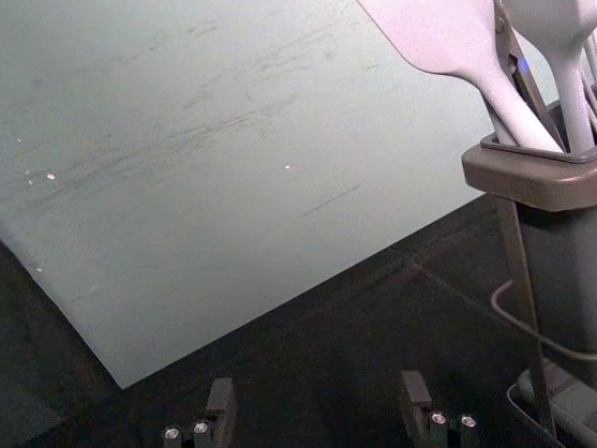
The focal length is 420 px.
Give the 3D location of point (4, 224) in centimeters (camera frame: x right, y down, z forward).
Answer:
(-41.7, 0.1, 59.6)

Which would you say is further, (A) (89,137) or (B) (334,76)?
(B) (334,76)

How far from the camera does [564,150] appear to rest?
0.550 ft

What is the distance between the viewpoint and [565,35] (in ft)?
0.426

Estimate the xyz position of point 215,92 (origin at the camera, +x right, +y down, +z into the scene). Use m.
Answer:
(-0.123, -0.196, 0.628)

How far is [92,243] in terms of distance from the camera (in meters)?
0.639

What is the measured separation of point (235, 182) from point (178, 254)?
14.9cm

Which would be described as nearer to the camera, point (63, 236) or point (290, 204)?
point (63, 236)

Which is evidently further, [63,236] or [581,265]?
[63,236]

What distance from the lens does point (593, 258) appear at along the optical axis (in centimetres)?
15.6

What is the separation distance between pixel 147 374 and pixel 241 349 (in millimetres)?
420

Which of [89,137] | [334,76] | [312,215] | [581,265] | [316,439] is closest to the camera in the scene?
[581,265]

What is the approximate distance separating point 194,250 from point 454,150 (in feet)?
1.668

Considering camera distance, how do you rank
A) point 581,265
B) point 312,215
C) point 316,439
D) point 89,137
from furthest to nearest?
point 312,215 > point 89,137 > point 316,439 > point 581,265

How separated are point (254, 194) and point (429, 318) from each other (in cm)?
41.4

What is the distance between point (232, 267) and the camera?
0.720 meters

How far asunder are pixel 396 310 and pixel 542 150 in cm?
23.9

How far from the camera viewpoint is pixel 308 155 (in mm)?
704

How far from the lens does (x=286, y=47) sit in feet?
2.102

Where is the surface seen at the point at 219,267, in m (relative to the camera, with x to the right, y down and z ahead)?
(-0.134, 0.073, 0.713)

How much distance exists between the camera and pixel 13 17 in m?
0.526

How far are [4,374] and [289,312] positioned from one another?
43.3cm

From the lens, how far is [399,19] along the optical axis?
14.5cm
